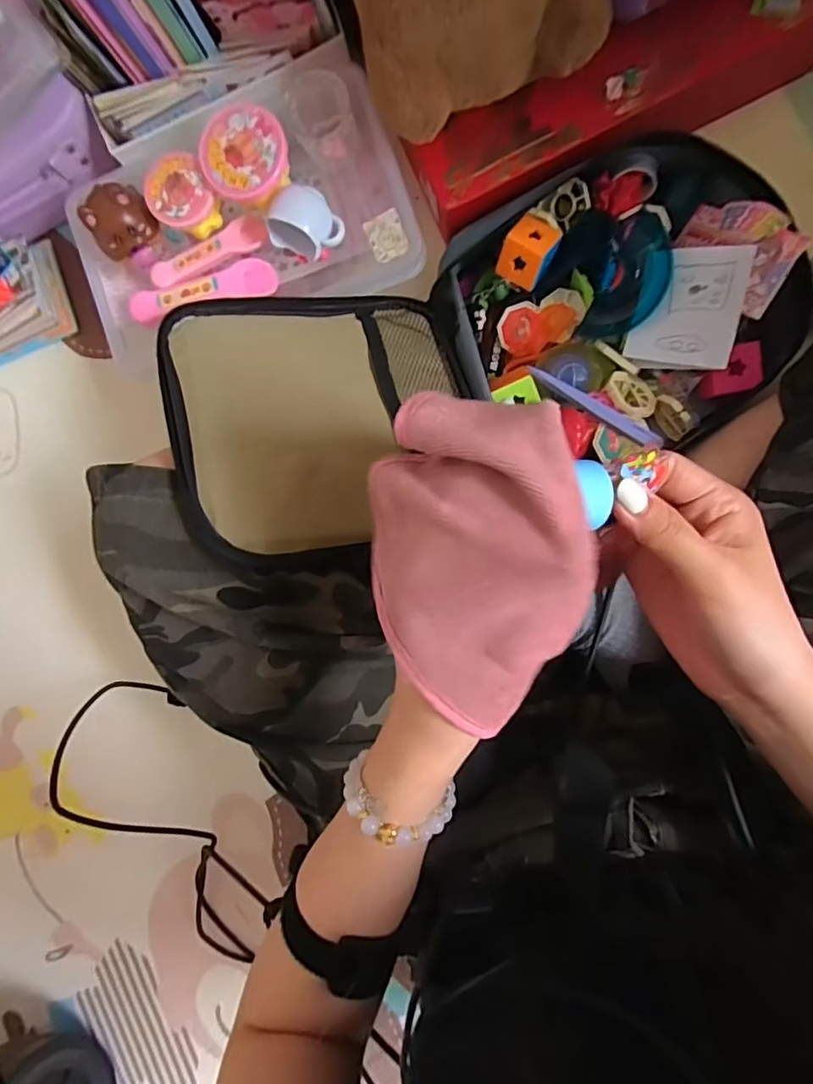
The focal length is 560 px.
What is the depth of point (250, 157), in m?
0.415
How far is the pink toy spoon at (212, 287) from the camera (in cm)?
46.6
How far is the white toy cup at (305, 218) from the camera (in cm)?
44.4
